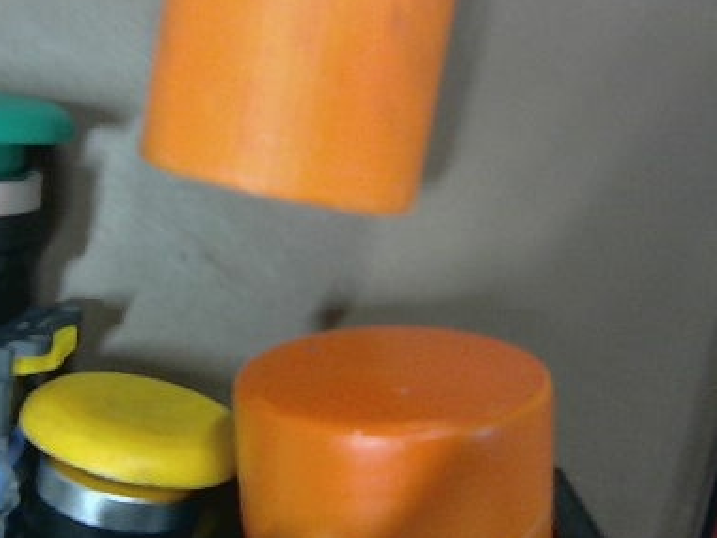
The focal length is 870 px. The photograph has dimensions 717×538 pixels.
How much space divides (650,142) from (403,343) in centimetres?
6.5

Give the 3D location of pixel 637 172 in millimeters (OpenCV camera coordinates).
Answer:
(53, -19, 168)

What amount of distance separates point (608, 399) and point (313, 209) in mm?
69

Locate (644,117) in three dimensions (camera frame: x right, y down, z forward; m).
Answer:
(0.054, -0.029, 0.167)

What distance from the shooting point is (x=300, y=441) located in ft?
0.379

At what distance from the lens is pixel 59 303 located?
0.163m

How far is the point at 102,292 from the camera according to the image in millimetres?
166

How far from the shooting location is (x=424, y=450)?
0.111 metres

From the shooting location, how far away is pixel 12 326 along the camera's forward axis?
0.486 ft

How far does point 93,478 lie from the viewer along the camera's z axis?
139 millimetres

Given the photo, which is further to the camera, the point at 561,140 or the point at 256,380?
the point at 561,140

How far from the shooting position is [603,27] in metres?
0.163

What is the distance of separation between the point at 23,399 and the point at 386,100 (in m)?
0.079

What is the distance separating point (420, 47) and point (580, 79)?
0.169ft

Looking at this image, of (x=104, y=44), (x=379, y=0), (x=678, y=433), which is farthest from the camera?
(x=678, y=433)

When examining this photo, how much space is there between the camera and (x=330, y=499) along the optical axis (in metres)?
0.115

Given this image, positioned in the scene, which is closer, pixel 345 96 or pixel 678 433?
pixel 345 96

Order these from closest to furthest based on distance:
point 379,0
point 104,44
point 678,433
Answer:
point 379,0, point 104,44, point 678,433

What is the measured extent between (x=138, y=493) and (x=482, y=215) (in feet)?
0.261

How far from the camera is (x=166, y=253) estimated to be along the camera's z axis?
0.541ft

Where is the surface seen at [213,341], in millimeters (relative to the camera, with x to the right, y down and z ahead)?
(-28, 14, 169)

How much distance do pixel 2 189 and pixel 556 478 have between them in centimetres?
10.5

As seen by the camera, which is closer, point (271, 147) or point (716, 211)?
point (271, 147)
